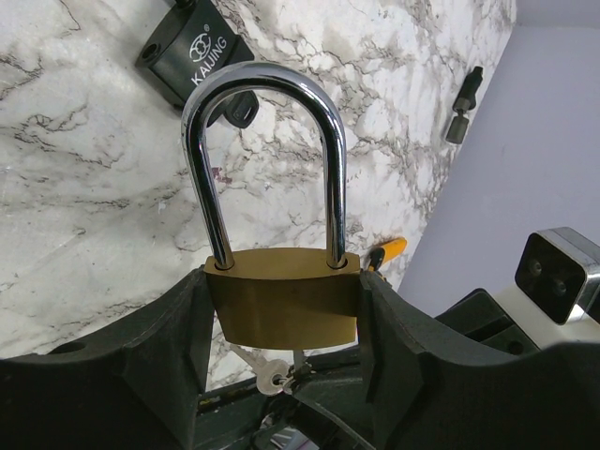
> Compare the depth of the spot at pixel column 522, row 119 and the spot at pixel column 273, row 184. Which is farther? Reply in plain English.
Comparing the spot at pixel column 522, row 119 with the spot at pixel column 273, row 184, the object at greater depth is the spot at pixel column 522, row 119.
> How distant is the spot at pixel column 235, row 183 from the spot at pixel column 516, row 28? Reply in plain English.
The straight-line distance between the spot at pixel column 516, row 28 and the spot at pixel column 235, row 183 is 30.5 in.
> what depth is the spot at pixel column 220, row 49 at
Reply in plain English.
The estimated depth of the spot at pixel column 220, row 49 from the camera is 8.1 in.
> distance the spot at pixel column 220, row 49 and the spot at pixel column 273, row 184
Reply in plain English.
Taking depth into account, the spot at pixel column 220, row 49 and the spot at pixel column 273, row 184 are 5.4 in apart.
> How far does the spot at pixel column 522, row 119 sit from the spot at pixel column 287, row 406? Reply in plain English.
From the spot at pixel column 287, row 406 to the spot at pixel column 522, row 119 it is 27.1 in.
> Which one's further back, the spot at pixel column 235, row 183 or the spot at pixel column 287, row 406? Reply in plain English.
Seen from the camera, of the spot at pixel column 235, row 183 and the spot at pixel column 287, row 406 the further one is the spot at pixel column 287, row 406.
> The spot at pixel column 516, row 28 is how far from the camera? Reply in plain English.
The distance between the lens and the spot at pixel column 516, row 28 is 29.6 in.
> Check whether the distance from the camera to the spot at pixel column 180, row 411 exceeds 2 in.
yes
